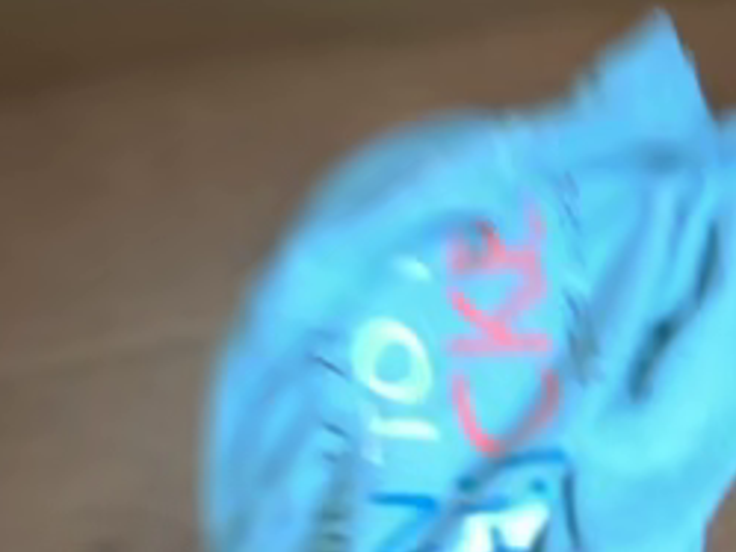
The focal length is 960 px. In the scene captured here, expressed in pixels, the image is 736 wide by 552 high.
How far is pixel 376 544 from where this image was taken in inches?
16.90

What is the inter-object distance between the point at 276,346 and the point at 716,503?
23.3 cm

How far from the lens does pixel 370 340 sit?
0.473 m

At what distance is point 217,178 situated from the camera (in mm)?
525

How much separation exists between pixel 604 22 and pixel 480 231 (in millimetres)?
186

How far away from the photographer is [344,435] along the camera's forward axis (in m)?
0.458

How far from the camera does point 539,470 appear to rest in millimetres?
450

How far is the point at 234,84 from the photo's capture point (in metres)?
0.546

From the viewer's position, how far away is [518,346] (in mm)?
479

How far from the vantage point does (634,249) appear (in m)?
0.498

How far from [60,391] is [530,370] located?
0.230 meters

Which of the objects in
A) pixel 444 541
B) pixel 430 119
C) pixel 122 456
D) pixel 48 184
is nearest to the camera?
pixel 444 541

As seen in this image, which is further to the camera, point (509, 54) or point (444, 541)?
point (509, 54)

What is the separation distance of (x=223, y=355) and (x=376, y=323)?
0.080m

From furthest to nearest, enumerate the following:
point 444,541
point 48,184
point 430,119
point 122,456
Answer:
point 430,119 > point 48,184 > point 122,456 > point 444,541

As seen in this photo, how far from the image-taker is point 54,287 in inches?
19.46

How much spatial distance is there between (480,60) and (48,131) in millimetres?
247

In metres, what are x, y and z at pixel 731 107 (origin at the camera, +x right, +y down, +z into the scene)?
(0.222, -0.103, 0.575)

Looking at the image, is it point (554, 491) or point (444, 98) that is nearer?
point (554, 491)

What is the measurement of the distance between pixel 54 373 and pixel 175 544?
103 mm

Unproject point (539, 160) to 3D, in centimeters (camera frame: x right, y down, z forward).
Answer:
(9.4, -6.3, 52.0)

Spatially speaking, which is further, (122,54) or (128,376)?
(122,54)

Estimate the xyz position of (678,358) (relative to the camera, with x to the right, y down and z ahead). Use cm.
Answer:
(15.7, 4.2, 47.6)
